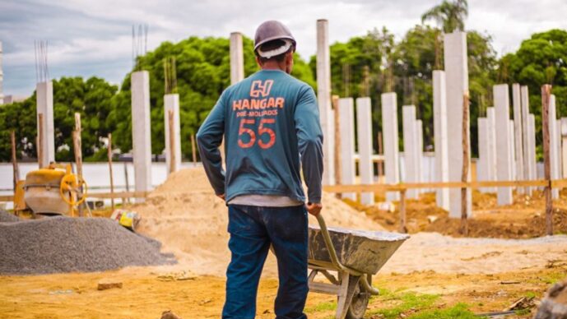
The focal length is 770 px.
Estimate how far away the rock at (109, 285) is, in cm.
1017.2
